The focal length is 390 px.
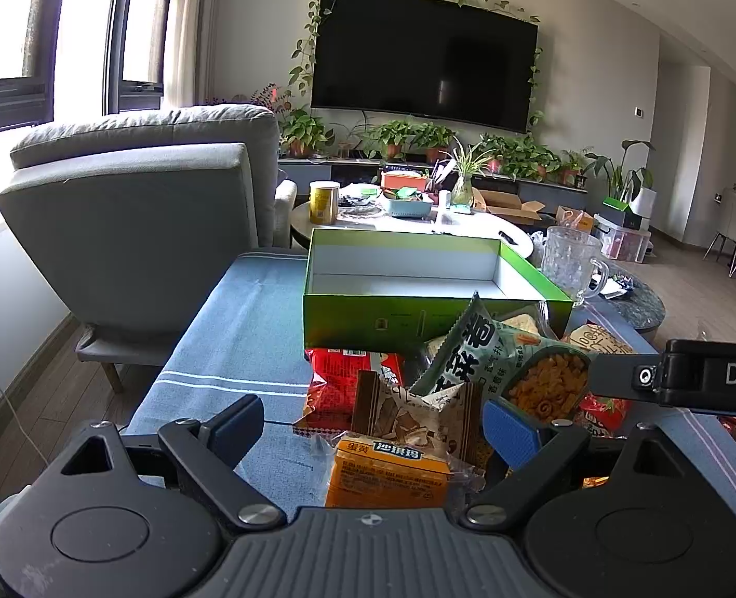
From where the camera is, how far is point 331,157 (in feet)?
8.20

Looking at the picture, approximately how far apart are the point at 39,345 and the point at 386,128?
2.33m

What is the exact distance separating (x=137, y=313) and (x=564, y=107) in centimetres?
319.0

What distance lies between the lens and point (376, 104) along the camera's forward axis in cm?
245.6

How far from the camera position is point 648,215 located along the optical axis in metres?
2.63

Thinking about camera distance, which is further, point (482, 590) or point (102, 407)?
point (102, 407)

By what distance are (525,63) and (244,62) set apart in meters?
2.03

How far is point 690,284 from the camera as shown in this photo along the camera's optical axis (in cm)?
234.2

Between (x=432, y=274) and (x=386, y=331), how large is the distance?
0.728 ft

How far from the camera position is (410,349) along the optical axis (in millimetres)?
371

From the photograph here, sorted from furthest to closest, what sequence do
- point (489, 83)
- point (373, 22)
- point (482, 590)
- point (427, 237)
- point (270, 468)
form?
point (489, 83), point (373, 22), point (427, 237), point (270, 468), point (482, 590)

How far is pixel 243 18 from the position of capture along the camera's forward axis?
80.23 inches

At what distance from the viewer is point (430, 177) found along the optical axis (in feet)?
4.84

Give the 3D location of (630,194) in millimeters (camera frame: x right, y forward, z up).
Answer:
(2168, 2597, 880)

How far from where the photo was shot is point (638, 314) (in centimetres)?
93.9

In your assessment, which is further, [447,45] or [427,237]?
[447,45]

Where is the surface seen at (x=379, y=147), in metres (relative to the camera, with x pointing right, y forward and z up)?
(0.079, 2.489, 1.021)
